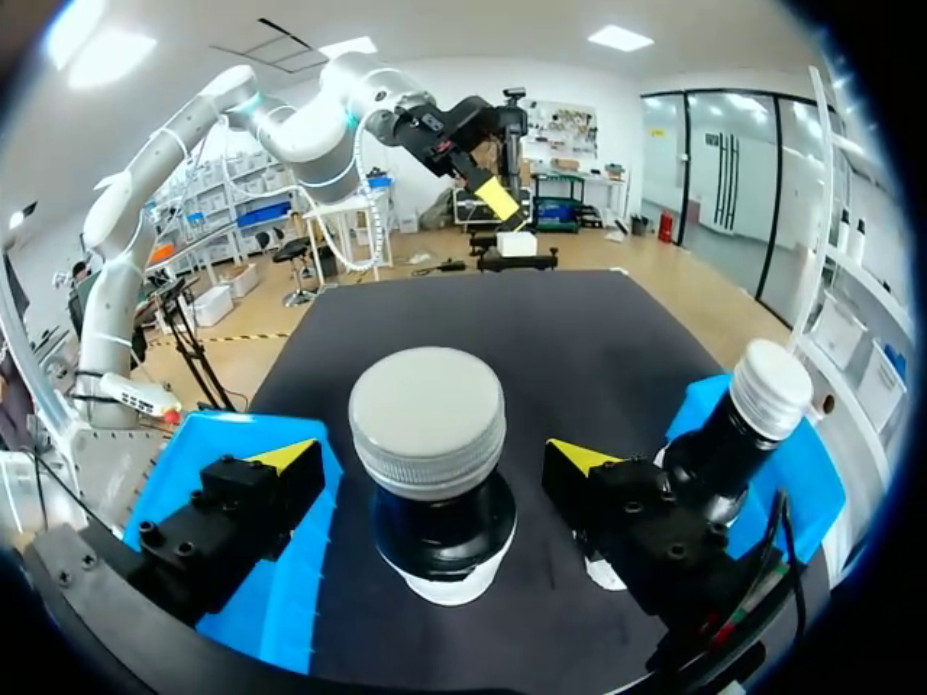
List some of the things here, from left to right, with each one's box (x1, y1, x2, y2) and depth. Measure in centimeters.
white storage bin: [194, 285, 233, 327]; 211.2 cm
white box: [223, 264, 259, 298]; 258.6 cm
blue plastic bin: [236, 201, 291, 227]; 334.0 cm
black stool: [272, 239, 316, 307]; 216.9 cm
white box: [398, 214, 419, 233]; 383.1 cm
white box: [497, 232, 537, 258]; 235.2 cm
red fire extinguisher: [658, 211, 674, 243]; 326.3 cm

